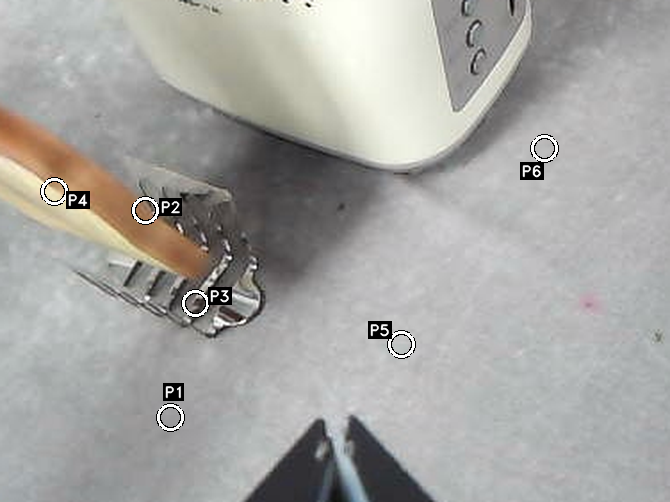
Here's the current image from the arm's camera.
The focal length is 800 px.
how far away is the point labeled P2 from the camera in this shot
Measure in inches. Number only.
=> 13.6
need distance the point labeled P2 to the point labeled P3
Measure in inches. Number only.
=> 5.6
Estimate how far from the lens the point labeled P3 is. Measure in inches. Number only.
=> 18.8
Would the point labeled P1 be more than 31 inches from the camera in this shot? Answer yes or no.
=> No
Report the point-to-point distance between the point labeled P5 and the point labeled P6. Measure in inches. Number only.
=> 5.8
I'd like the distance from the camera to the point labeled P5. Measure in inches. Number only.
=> 17.1
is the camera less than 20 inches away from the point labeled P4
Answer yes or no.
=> Yes
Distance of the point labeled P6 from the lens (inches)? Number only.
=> 18.8
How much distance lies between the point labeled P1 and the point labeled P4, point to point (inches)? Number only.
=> 7.1
